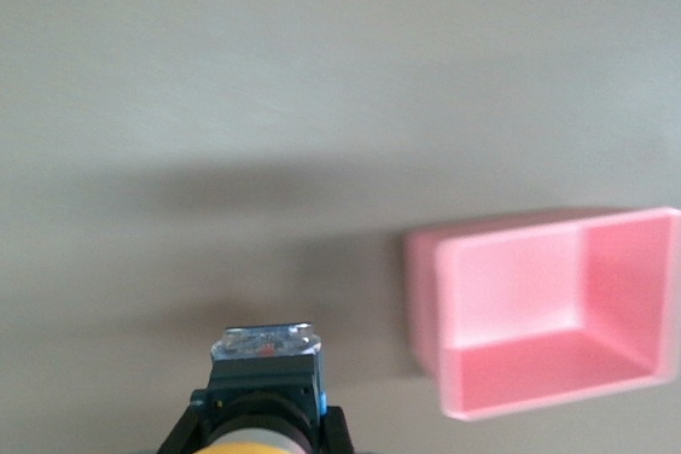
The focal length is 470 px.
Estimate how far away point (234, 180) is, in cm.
29.0
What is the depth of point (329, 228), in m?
0.307
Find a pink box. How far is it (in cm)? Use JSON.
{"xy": [542, 309], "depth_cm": 34.4}
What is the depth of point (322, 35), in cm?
27.8
